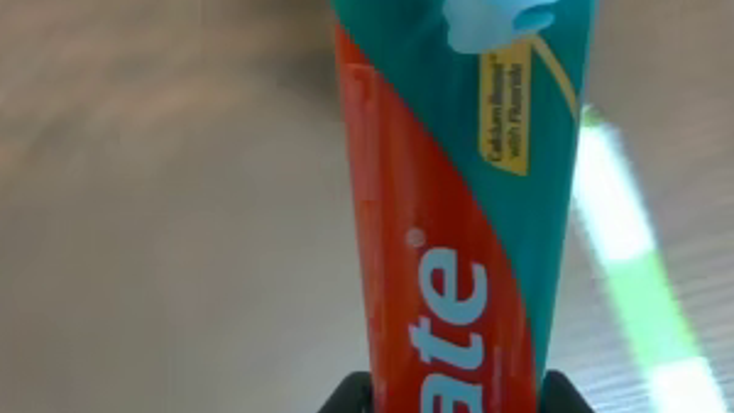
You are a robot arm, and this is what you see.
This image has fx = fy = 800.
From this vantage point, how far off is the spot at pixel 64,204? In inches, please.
The range from the camera to the spot at pixel 64,204 is 9.7 inches.
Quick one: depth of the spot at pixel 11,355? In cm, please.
The z-distance from the camera to the spot at pixel 11,355 is 25.1 centimeters.
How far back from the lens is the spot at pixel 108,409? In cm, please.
Along the camera's viewing axis, the spot at pixel 108,409 is 24.8 centimeters out.
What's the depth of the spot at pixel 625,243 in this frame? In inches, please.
The spot at pixel 625,243 sits 8.9 inches from the camera.
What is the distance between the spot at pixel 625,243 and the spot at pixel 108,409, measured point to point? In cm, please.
The 3D distance between the spot at pixel 625,243 and the spot at pixel 108,409 comes to 16.0 centimeters.
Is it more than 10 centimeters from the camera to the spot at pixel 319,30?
yes
